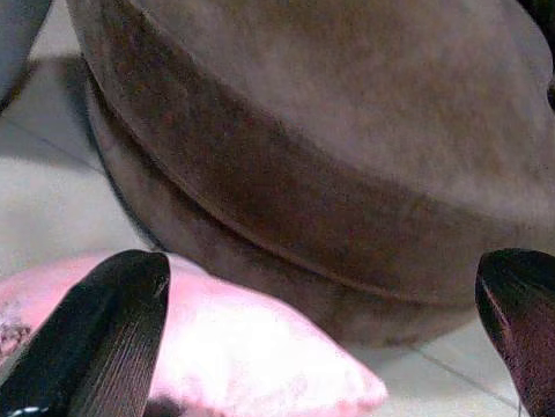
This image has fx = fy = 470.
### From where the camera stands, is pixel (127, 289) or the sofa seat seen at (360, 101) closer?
Pixel (127, 289), I think.

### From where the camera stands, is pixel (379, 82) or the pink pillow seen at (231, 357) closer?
The pink pillow seen at (231, 357), I think.

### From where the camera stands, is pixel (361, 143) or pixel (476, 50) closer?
Pixel (361, 143), I think.

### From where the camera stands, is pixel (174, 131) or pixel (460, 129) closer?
Pixel (460, 129), I think.

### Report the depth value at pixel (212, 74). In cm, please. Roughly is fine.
34 cm, roughly.

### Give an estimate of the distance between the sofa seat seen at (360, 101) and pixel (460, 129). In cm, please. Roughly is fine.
Somewhere around 8 cm.

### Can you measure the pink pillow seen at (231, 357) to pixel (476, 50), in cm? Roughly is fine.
Best guess: 31 cm.

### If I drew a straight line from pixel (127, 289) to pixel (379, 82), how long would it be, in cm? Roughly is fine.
~29 cm

